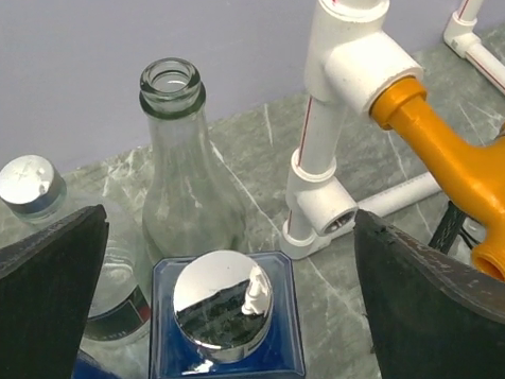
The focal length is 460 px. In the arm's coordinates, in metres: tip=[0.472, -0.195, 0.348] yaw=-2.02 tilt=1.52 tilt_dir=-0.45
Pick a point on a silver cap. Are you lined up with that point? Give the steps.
Silver cap: pixel (222, 297)
Going straight down, the gripper lands at: (229, 244)
Error right in the image ≈ -0.002 m
Error up in the image ≈ -0.020 m
Image right, in the arm's axes = (cos(yaw), sin(yaw)) = (cos(-2.02), sin(-2.02)) = (-0.434, -0.901)
Image up, in the arm's axes = (-sin(yaw), cos(yaw)) = (0.901, -0.434)
Move = error right · image right + error up · image up = -0.002 · (-0.434, -0.901) + (-0.020) · (0.901, -0.434) = (-0.017, 0.010) m
New position = tip + move = (0.472, -0.195) + (-0.017, 0.010) = (0.455, -0.185) m
Distance to move = √((-0.017)² + 0.010²) = 0.01972 m
Lined up (within 0.02 m)? 0.01972 < 0.02, so yes
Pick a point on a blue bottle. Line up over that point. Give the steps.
Blue bottle: pixel (225, 342)
Going straight down, the gripper lands at: (229, 244)
Error right in the image ≈ -0.001 m
Error up in the image ≈ -0.033 m
Image right, in the arm's axes = (cos(yaw), sin(yaw)) = (cos(-2.02), sin(-2.02)) = (-0.434, -0.901)
Image up, in the arm's axes = (-sin(yaw), cos(yaw)) = (0.901, -0.434)
Move = error right · image right + error up · image up = -0.001 · (-0.434, -0.901) + (-0.033) · (0.901, -0.434) = (-0.029, 0.015) m
New position = tip + move = (0.472, -0.195) + (-0.029, 0.015) = (0.443, -0.180) m
Distance to move = √((-0.029)² + 0.015²) = 0.033 m
Lined up already (within 0.02 m)? 0.033 ≥ 0.02, so no
